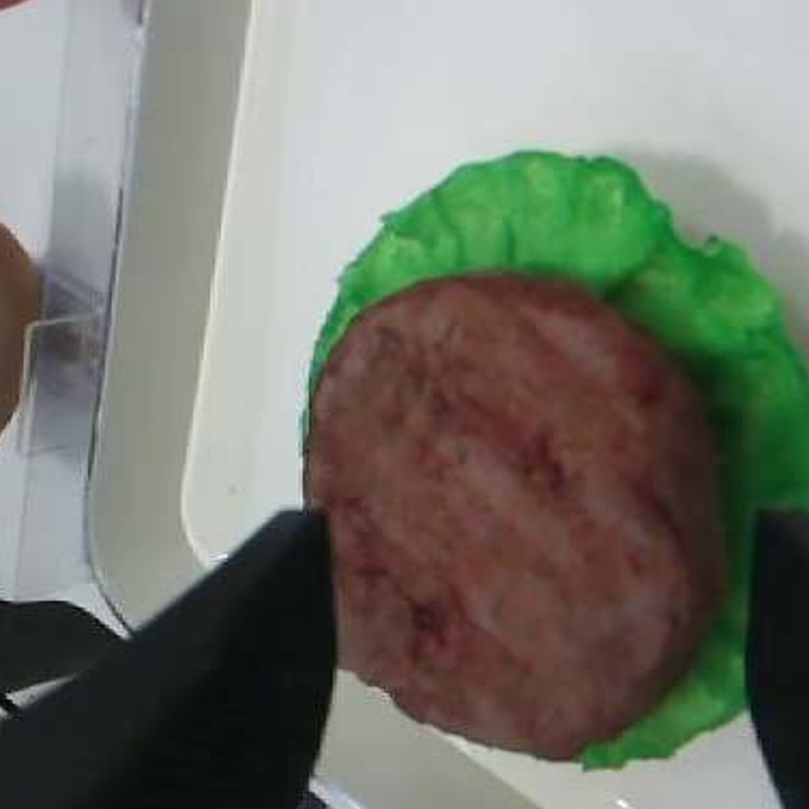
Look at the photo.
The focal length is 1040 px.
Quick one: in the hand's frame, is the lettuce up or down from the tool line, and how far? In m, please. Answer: The gripper-frame vertical offset from the gripper line to the lettuce comes out to 0.022 meters up.
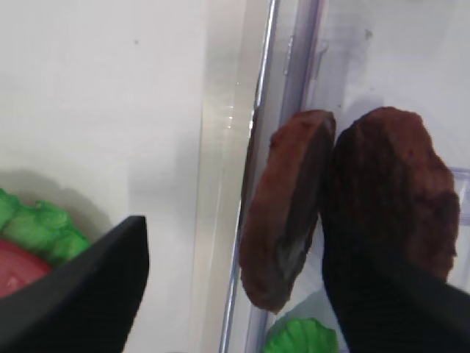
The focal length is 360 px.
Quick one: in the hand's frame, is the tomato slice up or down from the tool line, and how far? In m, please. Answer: The gripper-frame vertical offset from the gripper line to the tomato slice comes out to 0.040 meters down.
